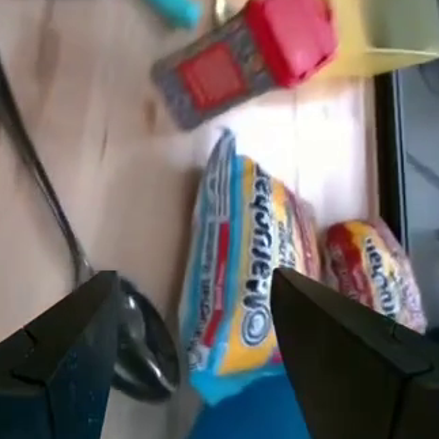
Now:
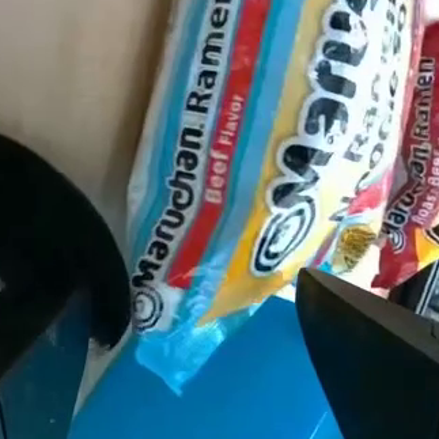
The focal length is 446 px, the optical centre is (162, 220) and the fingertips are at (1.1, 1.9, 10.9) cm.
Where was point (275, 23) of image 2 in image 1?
[233, 235]
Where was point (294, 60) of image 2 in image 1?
[242, 248]
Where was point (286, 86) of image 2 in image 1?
[241, 257]
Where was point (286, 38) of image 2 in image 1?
[238, 240]
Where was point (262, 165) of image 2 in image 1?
[237, 290]
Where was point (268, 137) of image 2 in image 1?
[237, 278]
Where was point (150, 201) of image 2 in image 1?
[190, 314]
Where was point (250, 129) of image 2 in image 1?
[229, 276]
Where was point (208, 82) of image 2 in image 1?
[209, 259]
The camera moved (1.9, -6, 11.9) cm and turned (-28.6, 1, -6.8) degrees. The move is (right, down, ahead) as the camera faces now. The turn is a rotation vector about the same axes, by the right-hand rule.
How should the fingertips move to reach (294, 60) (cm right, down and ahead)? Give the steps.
Match in image 1: (242, 248)
Lens distortion: too large to triangulate
Depth by eye ~ 9.6 cm
Right of the camera = (x - centre x) * depth / focal length = (294 - 162) * 9.6 / 446 = 2.8 cm
Down from the camera = (y - centre y) * depth / focal length = (60 - 220) * 9.6 / 446 = -3.4 cm
From the fingertips = (right, down, depth) - fingertips = (2.8, -3.4, 9.6) - (1.1, 1.9, 10.9) = (1.7, -5.3, -1.3) cm
Would closing now pinch that exact spot? no
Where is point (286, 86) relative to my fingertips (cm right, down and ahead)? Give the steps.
Match in image 1: (241, 257)
Lens distortion: small
With the camera's turn undone = (241, 257) rotated by (28.6, -1, 6.8) degrees = (248, 34)
Disparity in y = 34 - 86 = -52 px
Pixels from centre = 34 - 220 = -186 px
Depth = (focal length * move down - pixels from centre * move ahead) / disparity = (446 * (-6) - (-186) * 11.9) / (-52) = (-2676 - (-2213.4)) / (-52) = -462.6 / (-52) = 8.9 cm
Right of the camera = (x - centre x) * depth / focal length = (286 - 162) * 8.9 / 446 = 2.5 cm
Down from the camera = (y - centre y) * depth / focal length = (86 - 220) * 8.9 / 446 = -2.7 cm
From the fingertips = (right, down, depth) - fingertips = (2.5, -2.7, 8.9) - (1.1, 1.9, 10.9) = (1.4, -4.6, -2.0) cm
Would closing now pinch that exact spot? no
